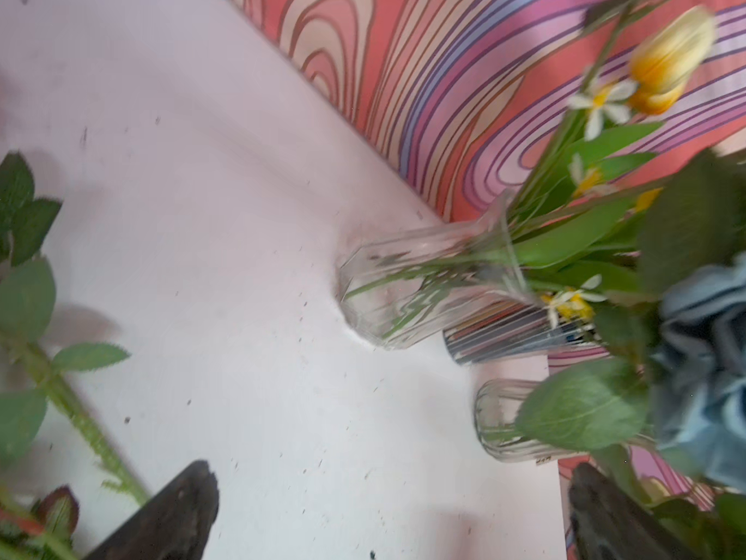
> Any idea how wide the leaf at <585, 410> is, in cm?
Something like 3.5 cm.
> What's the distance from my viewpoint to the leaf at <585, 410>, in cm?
14.9 cm or so.
